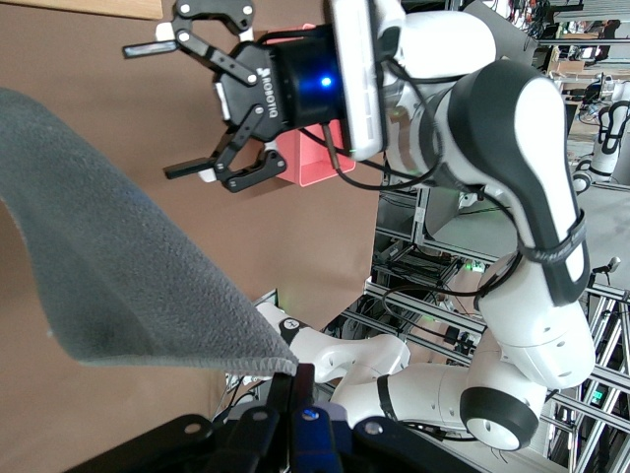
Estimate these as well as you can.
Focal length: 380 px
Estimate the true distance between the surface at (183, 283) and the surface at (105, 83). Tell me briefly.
Close to 48.5 centimetres.
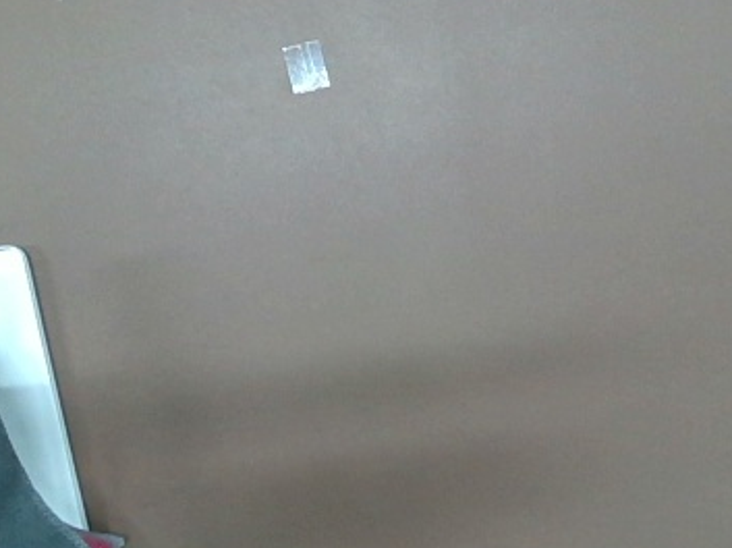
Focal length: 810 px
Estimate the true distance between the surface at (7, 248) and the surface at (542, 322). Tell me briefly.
Close to 35.9 centimetres.
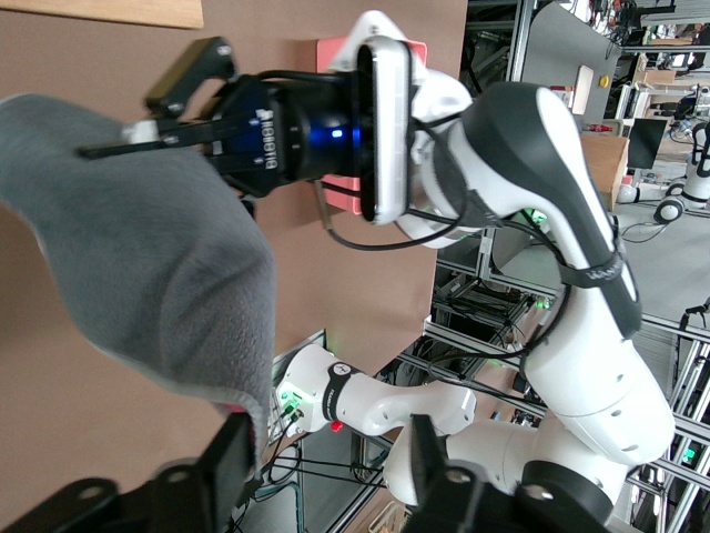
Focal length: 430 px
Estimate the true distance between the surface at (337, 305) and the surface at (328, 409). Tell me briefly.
Close to 24.0 centimetres.
